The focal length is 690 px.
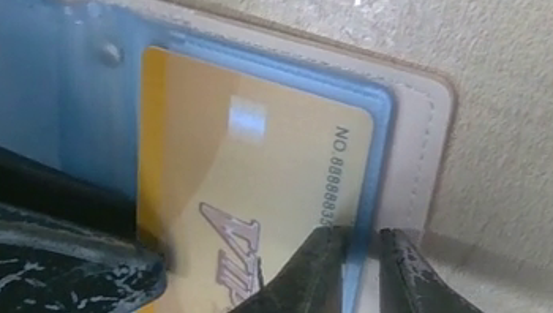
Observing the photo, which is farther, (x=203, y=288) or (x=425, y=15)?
(x=203, y=288)

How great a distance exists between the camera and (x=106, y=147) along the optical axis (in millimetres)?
180

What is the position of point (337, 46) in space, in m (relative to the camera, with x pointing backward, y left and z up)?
(-0.140, -0.013, 0.023)

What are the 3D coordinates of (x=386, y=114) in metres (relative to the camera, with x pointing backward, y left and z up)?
(-0.141, -0.023, 0.009)

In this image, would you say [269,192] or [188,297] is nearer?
[269,192]

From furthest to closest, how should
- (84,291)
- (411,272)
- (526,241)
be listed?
(84,291), (526,241), (411,272)

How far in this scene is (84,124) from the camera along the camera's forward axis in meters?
0.180

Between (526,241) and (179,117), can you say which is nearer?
(526,241)

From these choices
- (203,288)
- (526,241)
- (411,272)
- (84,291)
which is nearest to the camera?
(411,272)

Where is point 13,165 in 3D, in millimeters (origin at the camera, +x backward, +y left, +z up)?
(-163, 58, -2)

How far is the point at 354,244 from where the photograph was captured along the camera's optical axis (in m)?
0.159

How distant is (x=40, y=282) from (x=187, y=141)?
0.043 metres

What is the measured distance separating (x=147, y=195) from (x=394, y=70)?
72 mm

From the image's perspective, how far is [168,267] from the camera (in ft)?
0.604

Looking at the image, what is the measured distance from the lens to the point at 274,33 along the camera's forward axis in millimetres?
144

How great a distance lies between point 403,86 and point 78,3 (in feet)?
0.259

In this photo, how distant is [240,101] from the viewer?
0.505ft

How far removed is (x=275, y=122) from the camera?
0.153 m

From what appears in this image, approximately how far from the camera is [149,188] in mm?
174

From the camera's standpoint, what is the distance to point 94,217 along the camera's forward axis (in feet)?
0.569

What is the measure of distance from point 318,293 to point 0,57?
11.9 centimetres

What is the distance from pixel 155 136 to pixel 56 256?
3.4cm

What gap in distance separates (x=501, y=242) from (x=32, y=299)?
0.330ft
